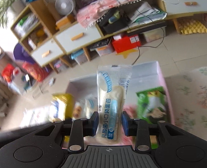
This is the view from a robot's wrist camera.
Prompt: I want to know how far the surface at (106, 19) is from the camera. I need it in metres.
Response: Approximately 0.740 m.

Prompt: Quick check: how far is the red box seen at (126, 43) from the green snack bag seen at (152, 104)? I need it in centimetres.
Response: Approximately 80.5 cm.

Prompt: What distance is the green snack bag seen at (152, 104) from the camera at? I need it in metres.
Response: Approximately 0.178 m.

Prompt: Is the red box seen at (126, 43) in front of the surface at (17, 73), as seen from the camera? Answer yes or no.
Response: Yes.

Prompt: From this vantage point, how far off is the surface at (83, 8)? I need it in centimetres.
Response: Approximately 79.6 cm.

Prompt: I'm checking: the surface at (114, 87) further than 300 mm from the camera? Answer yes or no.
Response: No.

